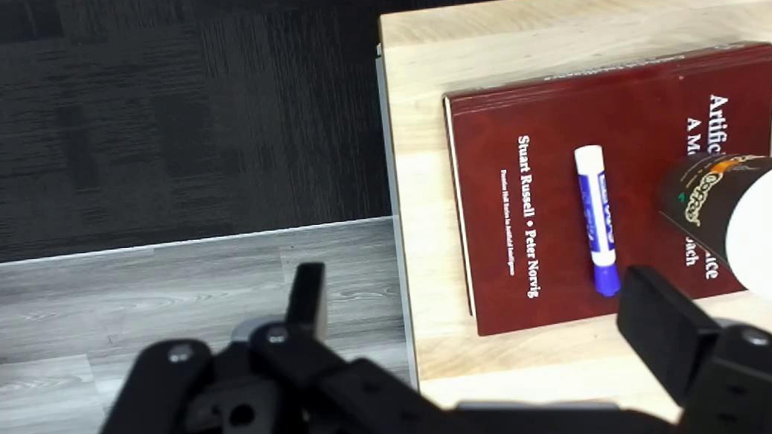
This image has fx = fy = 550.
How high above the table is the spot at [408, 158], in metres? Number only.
0.000

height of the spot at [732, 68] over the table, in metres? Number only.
0.039

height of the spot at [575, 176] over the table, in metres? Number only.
0.037

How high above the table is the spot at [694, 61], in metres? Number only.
0.038

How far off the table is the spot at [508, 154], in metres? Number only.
0.037

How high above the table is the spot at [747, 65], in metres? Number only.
0.039

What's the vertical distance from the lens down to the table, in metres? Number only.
0.447

